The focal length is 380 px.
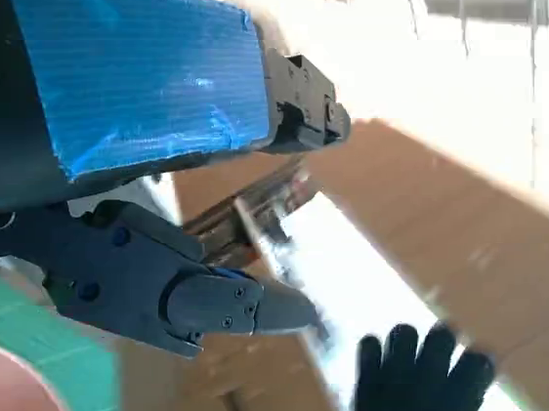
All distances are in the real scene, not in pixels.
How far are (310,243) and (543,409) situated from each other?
1.82 meters

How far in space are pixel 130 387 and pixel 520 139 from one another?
10.415ft

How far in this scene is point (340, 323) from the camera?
2.44 meters

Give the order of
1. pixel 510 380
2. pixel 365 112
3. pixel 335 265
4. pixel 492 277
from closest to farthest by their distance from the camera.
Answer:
pixel 510 380 → pixel 492 277 → pixel 335 265 → pixel 365 112

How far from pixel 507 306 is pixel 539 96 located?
5.425ft

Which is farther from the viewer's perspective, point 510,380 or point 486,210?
point 486,210

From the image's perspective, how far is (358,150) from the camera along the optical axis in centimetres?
354.4

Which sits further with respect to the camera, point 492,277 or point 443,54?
point 443,54

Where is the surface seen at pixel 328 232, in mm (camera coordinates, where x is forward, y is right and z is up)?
(3077, 435, -221)

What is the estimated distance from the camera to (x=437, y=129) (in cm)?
363.6

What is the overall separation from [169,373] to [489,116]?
3.07 meters

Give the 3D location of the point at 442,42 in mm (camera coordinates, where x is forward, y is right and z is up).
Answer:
(3165, 1383, 1346)

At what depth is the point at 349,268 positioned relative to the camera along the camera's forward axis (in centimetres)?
273.2

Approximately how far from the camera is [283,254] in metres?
3.14

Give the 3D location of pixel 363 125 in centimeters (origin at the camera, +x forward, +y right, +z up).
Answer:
(382.0, 88.8, 79.4)

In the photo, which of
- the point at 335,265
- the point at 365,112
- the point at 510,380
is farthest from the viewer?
the point at 365,112

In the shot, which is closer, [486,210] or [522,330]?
[522,330]

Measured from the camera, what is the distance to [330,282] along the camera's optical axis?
2704 mm

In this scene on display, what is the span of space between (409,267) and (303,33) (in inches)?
117.02

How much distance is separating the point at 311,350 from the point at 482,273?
1.04 m

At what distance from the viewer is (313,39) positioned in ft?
13.53

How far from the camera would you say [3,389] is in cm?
27.5

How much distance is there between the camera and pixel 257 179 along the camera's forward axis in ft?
12.39
